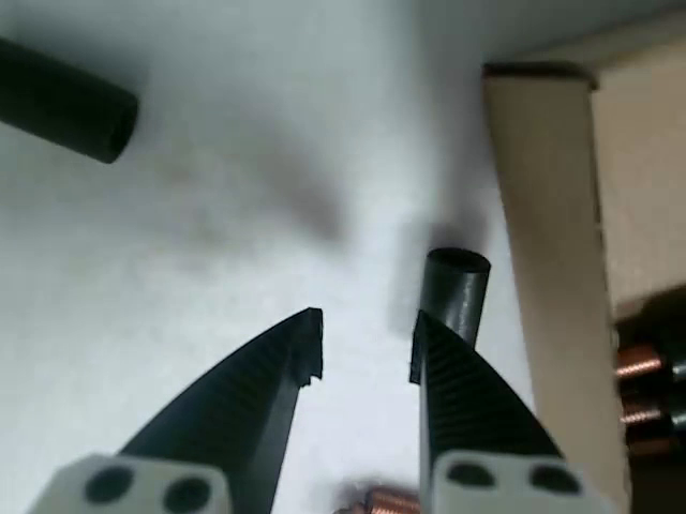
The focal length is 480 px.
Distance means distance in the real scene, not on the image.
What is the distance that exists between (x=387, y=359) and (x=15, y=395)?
0.113 metres

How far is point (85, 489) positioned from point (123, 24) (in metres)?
0.099

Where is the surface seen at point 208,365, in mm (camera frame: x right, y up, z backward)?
(-44, -33, -147)

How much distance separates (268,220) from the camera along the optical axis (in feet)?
0.433

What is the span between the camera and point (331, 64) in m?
0.119

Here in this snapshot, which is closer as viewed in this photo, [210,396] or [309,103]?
[210,396]

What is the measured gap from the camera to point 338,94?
0.121 meters

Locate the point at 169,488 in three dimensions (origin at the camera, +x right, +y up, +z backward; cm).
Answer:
(-2.6, -3.3, -7.0)

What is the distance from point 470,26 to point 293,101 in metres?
0.047

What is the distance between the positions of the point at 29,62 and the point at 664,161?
158mm

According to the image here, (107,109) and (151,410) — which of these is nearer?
(107,109)

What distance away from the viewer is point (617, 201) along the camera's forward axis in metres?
0.136

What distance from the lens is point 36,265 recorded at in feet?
0.432

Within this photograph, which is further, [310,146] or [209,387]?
[310,146]

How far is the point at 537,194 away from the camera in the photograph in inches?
4.56

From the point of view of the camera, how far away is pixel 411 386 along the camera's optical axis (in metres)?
0.155

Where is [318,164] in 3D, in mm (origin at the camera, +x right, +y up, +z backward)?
(-9, 25, -127)

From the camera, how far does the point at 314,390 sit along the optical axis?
15.3cm

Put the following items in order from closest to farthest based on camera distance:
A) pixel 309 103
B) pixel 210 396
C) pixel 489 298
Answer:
pixel 210 396 < pixel 309 103 < pixel 489 298

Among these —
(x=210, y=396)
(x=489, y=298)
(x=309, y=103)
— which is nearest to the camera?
(x=210, y=396)

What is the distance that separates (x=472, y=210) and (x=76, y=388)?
0.421ft

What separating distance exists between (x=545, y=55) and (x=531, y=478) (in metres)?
0.092

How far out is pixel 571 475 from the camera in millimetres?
74
